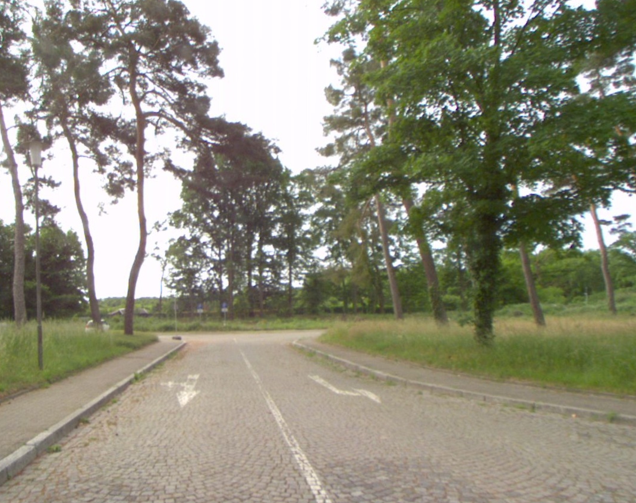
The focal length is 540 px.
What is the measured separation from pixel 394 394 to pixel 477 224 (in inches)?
218

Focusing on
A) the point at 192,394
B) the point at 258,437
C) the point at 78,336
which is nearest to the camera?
the point at 258,437

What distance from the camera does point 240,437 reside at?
6987 millimetres

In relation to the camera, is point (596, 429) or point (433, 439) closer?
point (433, 439)

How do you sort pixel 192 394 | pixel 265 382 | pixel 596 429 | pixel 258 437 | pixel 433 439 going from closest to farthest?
pixel 258 437
pixel 433 439
pixel 596 429
pixel 192 394
pixel 265 382

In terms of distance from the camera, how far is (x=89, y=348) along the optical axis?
1713 centimetres

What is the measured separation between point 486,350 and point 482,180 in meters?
3.99

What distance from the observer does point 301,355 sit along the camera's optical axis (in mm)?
22398

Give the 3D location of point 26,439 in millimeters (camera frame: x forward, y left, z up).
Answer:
(6352, 3883, -2459)

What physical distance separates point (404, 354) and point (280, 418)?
9797mm

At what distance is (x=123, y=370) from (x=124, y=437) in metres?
8.40

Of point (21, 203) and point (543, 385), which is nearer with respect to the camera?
point (543, 385)

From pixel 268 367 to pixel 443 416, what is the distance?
28.7 feet

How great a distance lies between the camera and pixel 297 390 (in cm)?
1179

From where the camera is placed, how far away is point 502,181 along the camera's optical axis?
1535 centimetres

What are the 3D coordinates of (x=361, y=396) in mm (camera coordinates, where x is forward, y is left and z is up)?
(11037, -787, -2948)

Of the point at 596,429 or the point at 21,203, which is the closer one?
the point at 596,429

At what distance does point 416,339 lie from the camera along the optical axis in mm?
17841

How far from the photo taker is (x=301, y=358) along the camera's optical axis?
20.8 meters

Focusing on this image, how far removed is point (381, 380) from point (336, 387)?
1.69 meters

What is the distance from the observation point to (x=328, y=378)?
14417 millimetres

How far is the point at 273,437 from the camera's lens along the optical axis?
701cm

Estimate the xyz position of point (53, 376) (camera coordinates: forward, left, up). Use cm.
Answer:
(1132, 612, -282)
